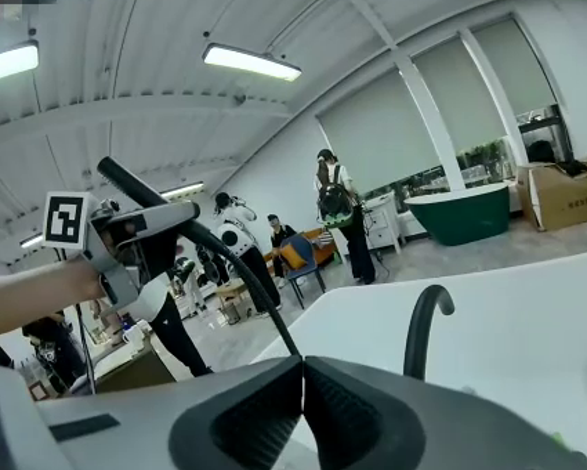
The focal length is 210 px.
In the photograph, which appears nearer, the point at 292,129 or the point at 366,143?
the point at 366,143

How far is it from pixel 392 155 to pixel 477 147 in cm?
117.8

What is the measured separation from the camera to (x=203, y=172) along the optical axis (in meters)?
3.74

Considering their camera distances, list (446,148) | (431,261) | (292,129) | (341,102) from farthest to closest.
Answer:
1. (292,129)
2. (341,102)
3. (446,148)
4. (431,261)

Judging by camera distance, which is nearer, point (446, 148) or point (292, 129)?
point (446, 148)

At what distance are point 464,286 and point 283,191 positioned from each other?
12.164 ft

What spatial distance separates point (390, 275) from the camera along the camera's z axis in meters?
2.13

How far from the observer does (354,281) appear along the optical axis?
7.968 feet

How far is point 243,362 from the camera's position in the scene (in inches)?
69.28

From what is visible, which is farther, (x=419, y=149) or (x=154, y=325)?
(x=419, y=149)

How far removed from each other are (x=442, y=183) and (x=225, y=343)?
3583mm

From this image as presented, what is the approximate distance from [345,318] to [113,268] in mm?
946

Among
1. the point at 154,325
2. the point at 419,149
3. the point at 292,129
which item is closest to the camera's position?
the point at 154,325

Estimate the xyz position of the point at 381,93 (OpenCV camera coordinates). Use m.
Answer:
(1.238, -2.072, 2.575)

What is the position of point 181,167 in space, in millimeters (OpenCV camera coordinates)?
(-1998, -1209, 3463)

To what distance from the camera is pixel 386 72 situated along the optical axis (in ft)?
7.91

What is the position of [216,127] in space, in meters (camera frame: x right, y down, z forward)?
(-1.175, -1.621, 2.923)

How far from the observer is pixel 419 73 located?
213.5cm

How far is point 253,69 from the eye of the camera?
5.618 ft

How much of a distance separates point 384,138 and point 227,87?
2232 millimetres

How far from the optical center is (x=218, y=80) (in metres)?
2.03

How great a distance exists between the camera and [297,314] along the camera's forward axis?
2.19 metres

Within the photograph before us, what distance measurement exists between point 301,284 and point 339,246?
864mm
